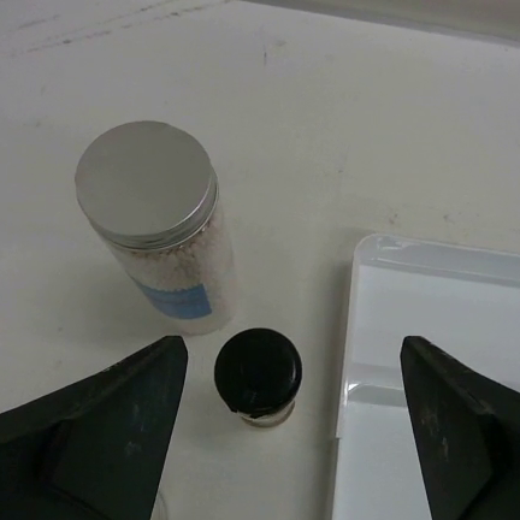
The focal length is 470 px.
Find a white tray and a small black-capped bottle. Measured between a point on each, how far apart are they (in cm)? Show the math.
White tray: at (508, 315), depth ≈ 34.5 cm
Small black-capped bottle: at (258, 374), depth ≈ 21.6 cm
Offset in the image plane ≈ 17.3 cm
Depth offset = 34.5 - 21.6 = 12.9 cm
Straight-line distance = √(offset in the image plane² + depth offset²) = √(17.3² + 12.9²) = 21.6 cm
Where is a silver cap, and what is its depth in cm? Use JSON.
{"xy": [148, 194], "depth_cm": 19.6}
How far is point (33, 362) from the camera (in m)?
0.31
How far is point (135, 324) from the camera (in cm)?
32.7
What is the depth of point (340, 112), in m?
0.40
